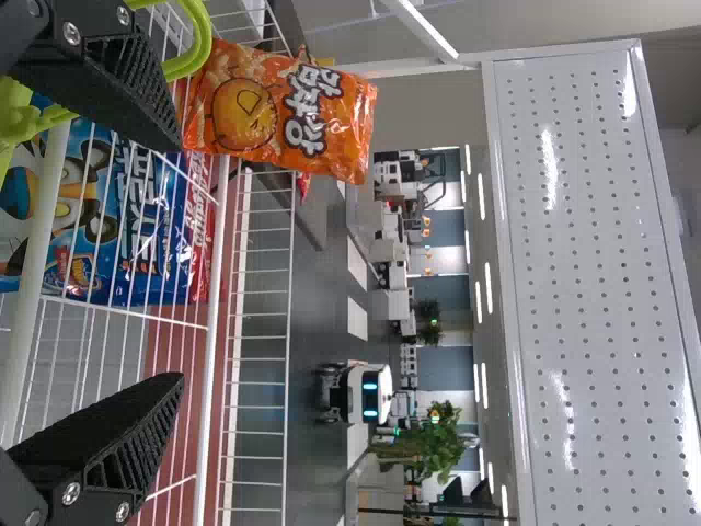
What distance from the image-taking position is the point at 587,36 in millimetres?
1757

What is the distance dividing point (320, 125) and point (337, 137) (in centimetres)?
2.4

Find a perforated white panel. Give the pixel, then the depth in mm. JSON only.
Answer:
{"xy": [598, 273], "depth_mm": 459}

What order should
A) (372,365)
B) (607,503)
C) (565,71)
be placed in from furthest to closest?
(372,365) > (565,71) > (607,503)

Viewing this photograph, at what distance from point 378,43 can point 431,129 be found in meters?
0.56

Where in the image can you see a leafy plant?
(427, 447)

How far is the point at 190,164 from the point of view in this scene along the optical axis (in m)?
0.51

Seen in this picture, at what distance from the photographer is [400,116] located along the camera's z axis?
7.171ft

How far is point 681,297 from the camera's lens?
43.7 centimetres

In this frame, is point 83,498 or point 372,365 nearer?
point 83,498

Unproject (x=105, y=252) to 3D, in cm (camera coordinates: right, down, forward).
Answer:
(-26.9, -0.8, 46.2)

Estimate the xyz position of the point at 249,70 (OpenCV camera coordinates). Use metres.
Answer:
(-0.122, -0.219, 0.494)

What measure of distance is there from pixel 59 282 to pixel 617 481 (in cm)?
58.9

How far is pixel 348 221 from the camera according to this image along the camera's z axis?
18.595 ft

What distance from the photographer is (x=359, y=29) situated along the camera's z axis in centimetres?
188.3

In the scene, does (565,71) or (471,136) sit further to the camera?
(471,136)

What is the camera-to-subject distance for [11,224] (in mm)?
437

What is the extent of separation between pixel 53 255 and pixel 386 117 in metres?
1.95

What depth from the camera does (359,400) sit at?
4186mm
